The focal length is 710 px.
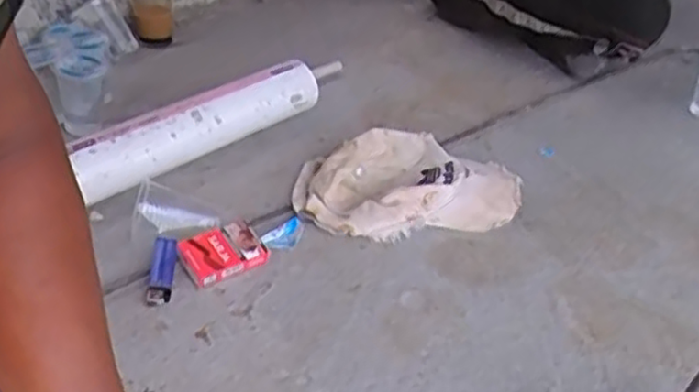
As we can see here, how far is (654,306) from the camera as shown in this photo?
0.837 m

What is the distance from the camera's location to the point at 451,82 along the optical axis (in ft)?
4.194

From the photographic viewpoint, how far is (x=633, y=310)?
0.825 m

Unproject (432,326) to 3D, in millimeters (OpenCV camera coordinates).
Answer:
(89, 140, 766)

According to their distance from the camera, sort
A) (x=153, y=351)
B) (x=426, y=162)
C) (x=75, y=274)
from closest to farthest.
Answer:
(x=75, y=274), (x=153, y=351), (x=426, y=162)

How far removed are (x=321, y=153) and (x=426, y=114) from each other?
26.6 cm

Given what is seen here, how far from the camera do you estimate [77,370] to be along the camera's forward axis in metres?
0.384

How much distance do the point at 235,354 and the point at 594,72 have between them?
101.6 centimetres

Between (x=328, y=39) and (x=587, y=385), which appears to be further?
(x=328, y=39)

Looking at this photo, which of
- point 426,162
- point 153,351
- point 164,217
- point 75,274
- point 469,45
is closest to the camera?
point 75,274

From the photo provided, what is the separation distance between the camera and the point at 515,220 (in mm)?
951

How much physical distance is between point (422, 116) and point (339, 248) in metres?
0.438

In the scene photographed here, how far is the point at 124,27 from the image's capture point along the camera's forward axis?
1252mm

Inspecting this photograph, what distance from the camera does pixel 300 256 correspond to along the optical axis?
859 mm

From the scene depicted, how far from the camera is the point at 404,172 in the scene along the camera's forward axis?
105.0 cm

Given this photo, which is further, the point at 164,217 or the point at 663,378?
the point at 164,217

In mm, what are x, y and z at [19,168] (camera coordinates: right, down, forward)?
(-171, -15, 370)

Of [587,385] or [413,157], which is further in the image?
[413,157]

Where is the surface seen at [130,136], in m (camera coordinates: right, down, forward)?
(-0.272, -0.075, 0.886)

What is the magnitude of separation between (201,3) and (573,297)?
0.984 meters

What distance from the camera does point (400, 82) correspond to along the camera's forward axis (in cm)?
137.0

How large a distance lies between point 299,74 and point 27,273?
29.53 inches

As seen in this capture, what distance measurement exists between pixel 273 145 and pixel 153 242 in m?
0.269
